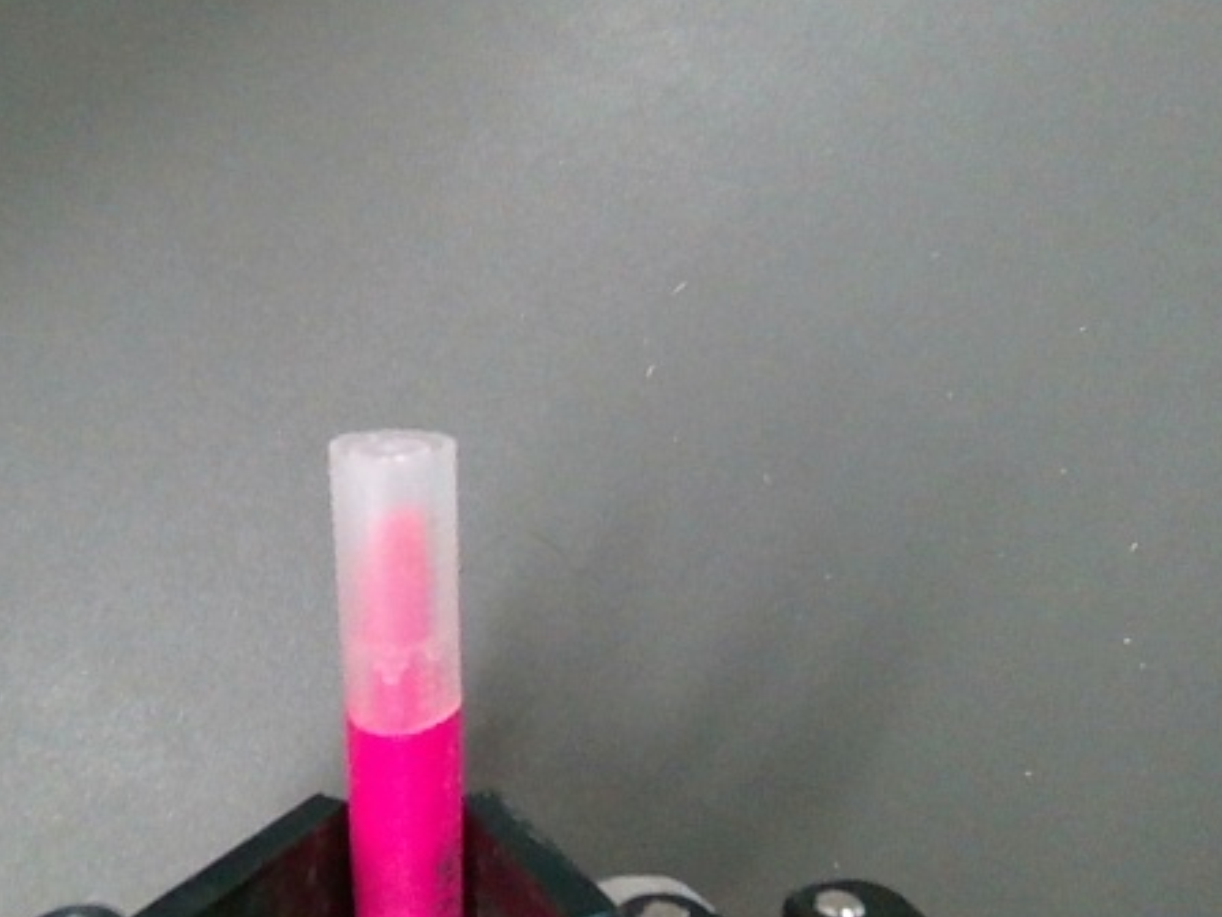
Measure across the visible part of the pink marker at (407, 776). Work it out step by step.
Physical size ≈ 1.4 cm
Endpoints: (350, 778), (462, 775)
Size in the image = √((462 − 350)² + (778 − 775)²) = 112 px
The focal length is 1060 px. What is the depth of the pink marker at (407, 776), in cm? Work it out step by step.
Distance from the camera = focal length × physical size ÷ size in the image = 1060 × 1.4 ÷ 112 = 13.2 cm
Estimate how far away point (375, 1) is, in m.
0.315
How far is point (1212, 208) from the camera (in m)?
0.332
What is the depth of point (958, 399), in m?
0.307
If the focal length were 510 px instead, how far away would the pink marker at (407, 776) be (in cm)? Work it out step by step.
Distance from the camera = focal length × physical size ÷ size in the image = 510 × 1.4 ÷ 112 = 6.4 cm
